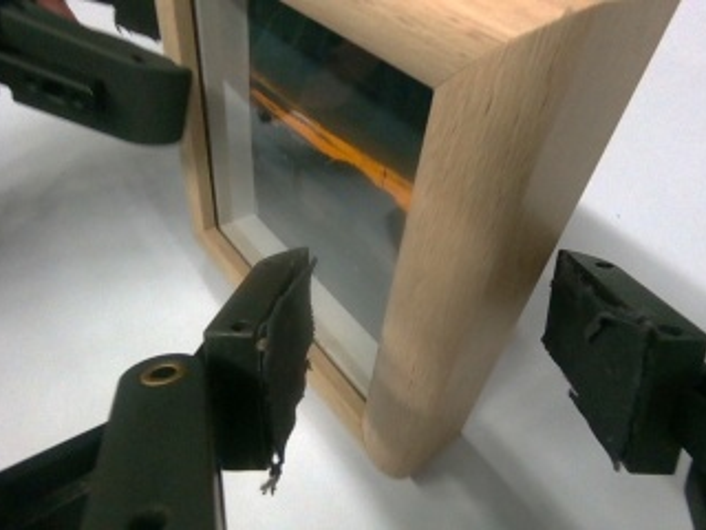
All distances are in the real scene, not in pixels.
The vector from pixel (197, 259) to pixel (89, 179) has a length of nine centimetres.
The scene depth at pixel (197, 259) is twenty centimetres.
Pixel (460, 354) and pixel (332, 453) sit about eight centimetres from each other.
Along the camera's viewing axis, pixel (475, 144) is six centimetres out.
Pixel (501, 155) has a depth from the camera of six centimetres.
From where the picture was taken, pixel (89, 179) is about twenty-four centimetres away.
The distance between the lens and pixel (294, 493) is fourteen centimetres.
